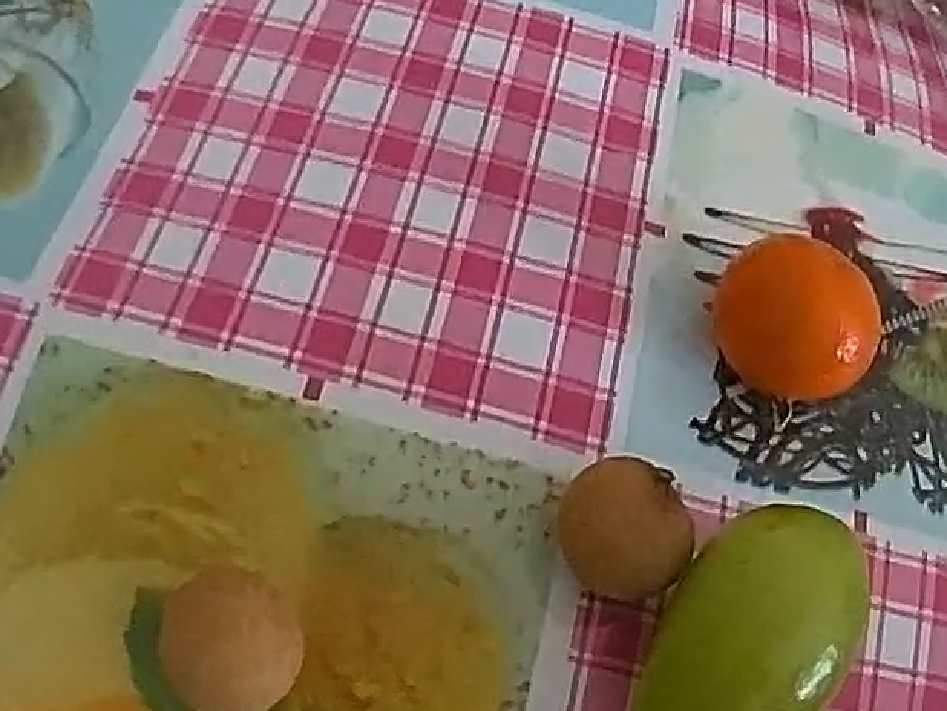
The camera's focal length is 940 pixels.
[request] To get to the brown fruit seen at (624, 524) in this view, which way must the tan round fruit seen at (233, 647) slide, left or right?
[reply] right
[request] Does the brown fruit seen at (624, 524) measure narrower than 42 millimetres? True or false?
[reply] true
